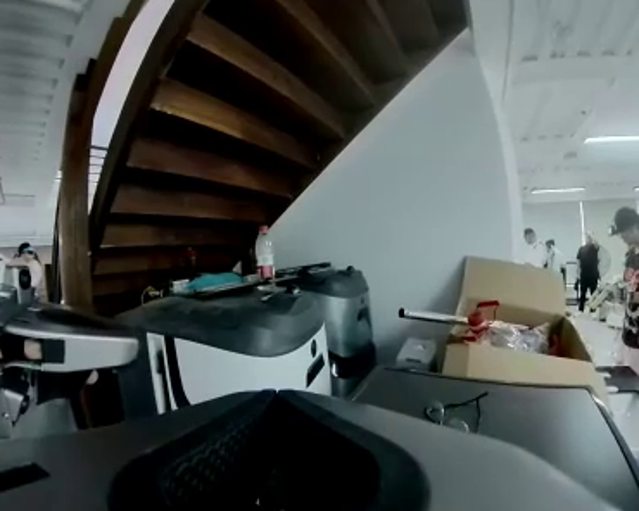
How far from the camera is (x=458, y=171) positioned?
1.452 meters

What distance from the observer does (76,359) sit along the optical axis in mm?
137

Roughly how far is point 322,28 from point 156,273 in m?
1.798

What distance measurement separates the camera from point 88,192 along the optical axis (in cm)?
109.6

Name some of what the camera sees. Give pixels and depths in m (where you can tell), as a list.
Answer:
- wooden staircase underside [251, 73]: 0.888 m
- machine [251, 330]: 0.586 m
- open cardboard box [520, 323]

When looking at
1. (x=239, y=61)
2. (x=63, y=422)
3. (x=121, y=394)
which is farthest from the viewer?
(x=63, y=422)

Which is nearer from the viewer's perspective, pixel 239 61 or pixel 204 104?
pixel 239 61

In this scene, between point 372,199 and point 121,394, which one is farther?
point 372,199

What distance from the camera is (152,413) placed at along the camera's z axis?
23.58 inches

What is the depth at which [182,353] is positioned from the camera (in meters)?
0.564

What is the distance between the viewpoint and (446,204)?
1.498 m

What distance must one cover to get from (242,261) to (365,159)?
131.9cm

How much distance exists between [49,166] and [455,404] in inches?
148.86

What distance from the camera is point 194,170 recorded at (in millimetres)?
1157

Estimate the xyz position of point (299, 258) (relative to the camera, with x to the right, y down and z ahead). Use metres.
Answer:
(-0.148, 0.020, 1.940)

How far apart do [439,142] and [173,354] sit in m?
1.707

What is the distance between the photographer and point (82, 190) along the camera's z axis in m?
1.027

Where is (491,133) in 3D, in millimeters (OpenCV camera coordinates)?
(1031, -712, 1352)
